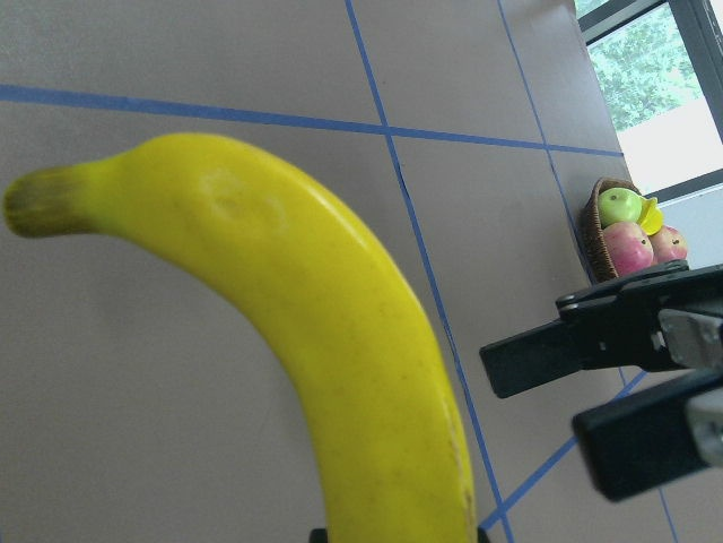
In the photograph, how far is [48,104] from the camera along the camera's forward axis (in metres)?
0.30

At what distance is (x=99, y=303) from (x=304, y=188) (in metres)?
0.20

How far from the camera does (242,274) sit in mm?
133

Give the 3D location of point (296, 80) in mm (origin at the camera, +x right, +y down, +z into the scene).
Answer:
(-53, -157, 428)

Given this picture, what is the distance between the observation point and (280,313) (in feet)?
0.44

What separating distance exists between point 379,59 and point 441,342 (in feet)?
0.91

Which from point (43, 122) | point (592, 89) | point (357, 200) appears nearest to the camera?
point (43, 122)

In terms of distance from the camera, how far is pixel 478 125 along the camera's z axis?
59.8cm

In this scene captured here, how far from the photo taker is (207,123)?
14.23 inches

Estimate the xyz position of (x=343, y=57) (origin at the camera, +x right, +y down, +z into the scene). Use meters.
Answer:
(-0.016, -0.196, 0.475)

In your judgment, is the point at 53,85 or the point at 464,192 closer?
the point at 53,85

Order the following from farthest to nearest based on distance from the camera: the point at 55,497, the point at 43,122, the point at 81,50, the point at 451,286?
the point at 451,286 → the point at 81,50 → the point at 43,122 → the point at 55,497

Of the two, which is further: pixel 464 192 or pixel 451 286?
pixel 464 192

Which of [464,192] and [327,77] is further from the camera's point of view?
[464,192]

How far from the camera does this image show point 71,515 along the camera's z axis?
0.25 meters

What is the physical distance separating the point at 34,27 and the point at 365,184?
25.2 cm

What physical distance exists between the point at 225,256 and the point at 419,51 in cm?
49.4

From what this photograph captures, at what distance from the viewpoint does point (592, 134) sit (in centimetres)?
81.4

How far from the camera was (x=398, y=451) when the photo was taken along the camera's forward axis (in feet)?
0.43

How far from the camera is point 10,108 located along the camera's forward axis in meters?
0.28

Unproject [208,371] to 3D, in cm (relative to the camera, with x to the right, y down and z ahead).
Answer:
(-9.3, 5.9, 31.8)

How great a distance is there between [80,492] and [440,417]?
21.5 cm
